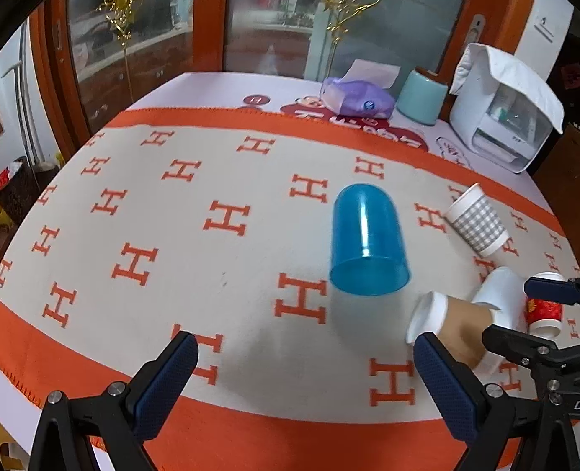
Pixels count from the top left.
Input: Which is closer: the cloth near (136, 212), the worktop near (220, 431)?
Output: worktop
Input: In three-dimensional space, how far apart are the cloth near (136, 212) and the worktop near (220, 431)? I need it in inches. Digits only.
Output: 9.9
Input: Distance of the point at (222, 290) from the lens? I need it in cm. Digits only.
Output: 22.6
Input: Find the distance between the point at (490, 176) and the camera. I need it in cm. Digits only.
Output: 45.6
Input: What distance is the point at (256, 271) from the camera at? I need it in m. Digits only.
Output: 0.242
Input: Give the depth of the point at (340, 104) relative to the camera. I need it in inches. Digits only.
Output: 17.9
